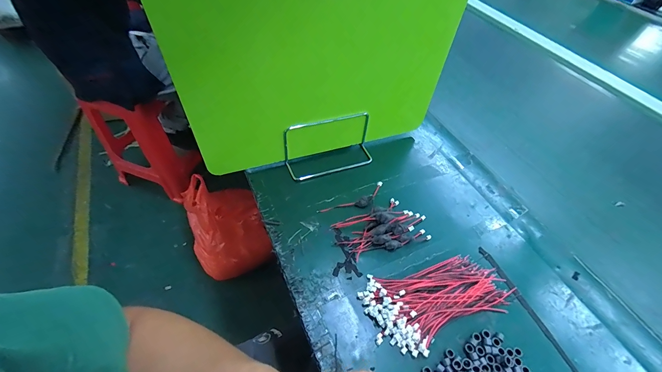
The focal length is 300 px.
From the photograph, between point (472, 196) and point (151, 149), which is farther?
point (151, 149)

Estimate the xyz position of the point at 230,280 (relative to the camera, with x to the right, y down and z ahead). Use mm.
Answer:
(-361, 342, 1069)

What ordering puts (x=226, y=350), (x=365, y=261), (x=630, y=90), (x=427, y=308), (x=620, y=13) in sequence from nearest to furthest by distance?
(x=226, y=350) < (x=427, y=308) < (x=365, y=261) < (x=630, y=90) < (x=620, y=13)

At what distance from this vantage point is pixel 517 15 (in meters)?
1.23

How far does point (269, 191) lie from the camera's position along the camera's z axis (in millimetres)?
473

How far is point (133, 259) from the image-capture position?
1114 mm

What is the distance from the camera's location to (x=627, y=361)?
0.35m

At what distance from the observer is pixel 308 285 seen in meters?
0.39

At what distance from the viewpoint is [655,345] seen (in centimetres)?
36.7

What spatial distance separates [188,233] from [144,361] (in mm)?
938

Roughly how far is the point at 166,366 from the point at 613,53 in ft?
4.93

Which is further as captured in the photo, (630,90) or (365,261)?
(630,90)

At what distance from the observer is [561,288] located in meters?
0.40

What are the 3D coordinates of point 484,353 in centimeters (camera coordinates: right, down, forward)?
(17.6, 19.3, 34.2)

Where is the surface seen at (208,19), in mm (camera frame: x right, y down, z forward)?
(-114, -156, 277)

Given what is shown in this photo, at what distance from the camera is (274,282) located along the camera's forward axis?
101.9cm

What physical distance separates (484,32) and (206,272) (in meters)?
1.15

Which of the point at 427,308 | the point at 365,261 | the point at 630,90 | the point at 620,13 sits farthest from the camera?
the point at 620,13

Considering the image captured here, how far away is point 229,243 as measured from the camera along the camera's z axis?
952 mm

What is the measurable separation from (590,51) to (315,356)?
1.39 m

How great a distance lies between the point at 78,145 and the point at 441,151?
4.437 ft

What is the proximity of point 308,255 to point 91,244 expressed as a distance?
1107 mm

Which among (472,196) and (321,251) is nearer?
(321,251)
